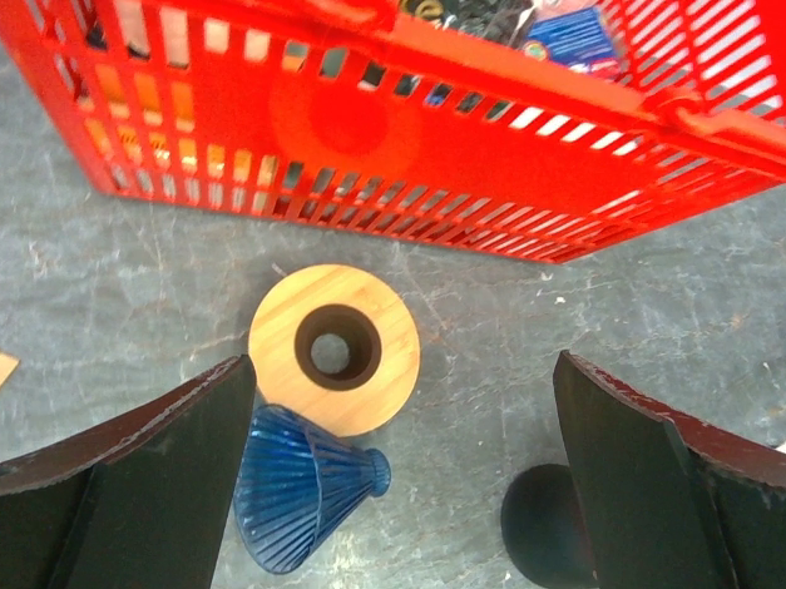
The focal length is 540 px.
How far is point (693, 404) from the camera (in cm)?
51.9
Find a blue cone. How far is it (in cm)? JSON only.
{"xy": [307, 479], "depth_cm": 29.7}
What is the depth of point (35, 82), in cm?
23.9
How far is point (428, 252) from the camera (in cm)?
45.2
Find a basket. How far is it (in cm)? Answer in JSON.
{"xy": [322, 113], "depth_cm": 25.7}
